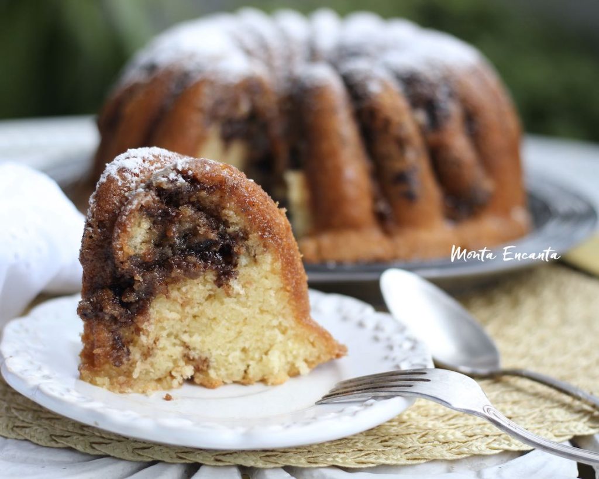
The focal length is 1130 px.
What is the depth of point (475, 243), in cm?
56.3
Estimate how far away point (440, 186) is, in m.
0.572
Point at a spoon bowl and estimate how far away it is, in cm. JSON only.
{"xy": [439, 321], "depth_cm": 45.6}
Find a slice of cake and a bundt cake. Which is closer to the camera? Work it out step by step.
Slice of cake: at (192, 281), depth ≈ 38.4 cm
Bundt cake: at (334, 128), depth ≈ 54.3 cm
Depths: 38.4 < 54.3
Answer: slice of cake
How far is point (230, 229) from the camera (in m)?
0.383
